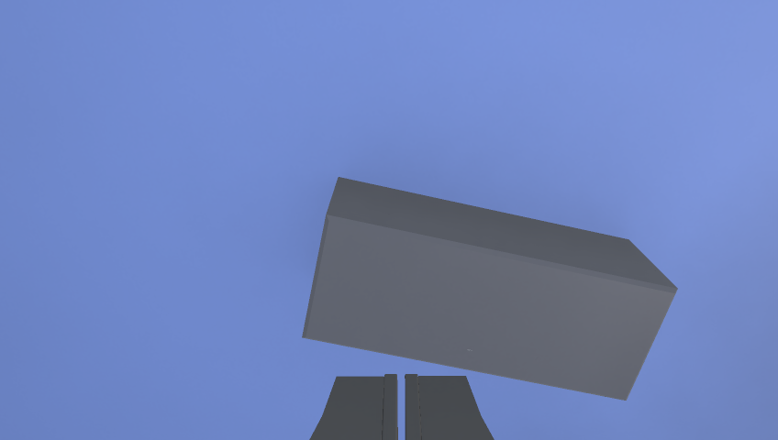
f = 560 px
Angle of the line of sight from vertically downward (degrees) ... 21°
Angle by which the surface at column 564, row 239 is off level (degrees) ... 90°
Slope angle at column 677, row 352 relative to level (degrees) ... 0°
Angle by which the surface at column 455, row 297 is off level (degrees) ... 0°
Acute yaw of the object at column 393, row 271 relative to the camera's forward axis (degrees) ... 79°
